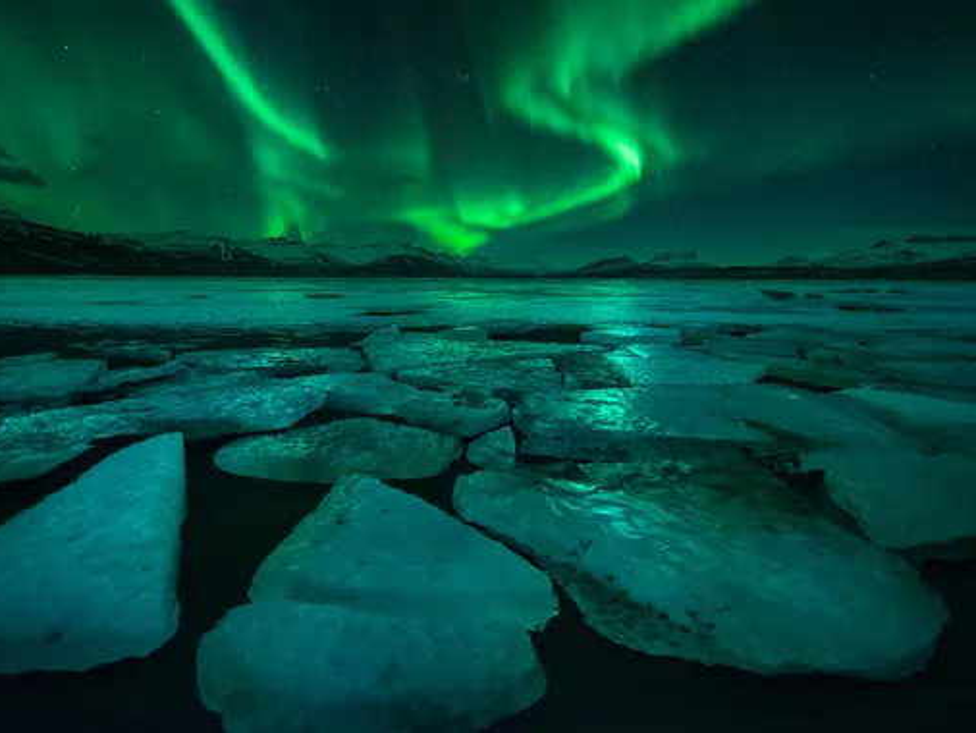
### How much distance separates the camera from the cracked ice sheet at (x=112, y=421)? I need it in meters.
About 2.58 metres from the camera.

